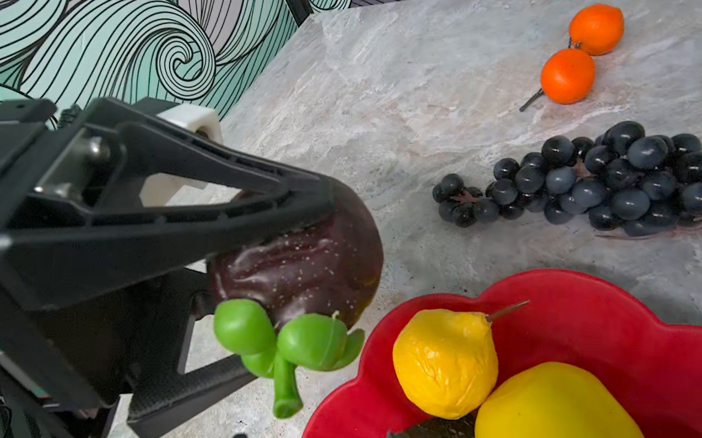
pixel column 629, row 351 ↔ the table near column 401, row 87 distance ... 35.9 centimetres
depth at the table near column 401, row 87 ... 48.1 centimetres
farther one between the dark leafy fruit near column 322, row 258 and pixel column 543, row 159 ... pixel column 543, row 159
pixel column 617, row 23 depth (from camera) ... 35.5 centimetres
